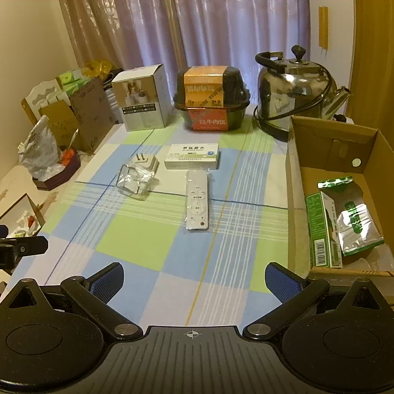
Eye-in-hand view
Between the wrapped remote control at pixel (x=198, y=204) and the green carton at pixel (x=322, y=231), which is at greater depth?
The more distant is the wrapped remote control.

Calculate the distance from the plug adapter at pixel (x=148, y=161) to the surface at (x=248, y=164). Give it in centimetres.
About 23.7 centimetres apart.

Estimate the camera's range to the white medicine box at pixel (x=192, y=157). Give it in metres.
The white medicine box at pixel (x=192, y=157) sits about 0.521 metres away.

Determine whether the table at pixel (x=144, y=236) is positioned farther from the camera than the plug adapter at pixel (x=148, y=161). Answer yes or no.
no

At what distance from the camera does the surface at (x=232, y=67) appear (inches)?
The camera is 20.9 inches from the surface at (x=232, y=67).

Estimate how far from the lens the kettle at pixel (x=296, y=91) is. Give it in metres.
About 0.471 metres from the camera.

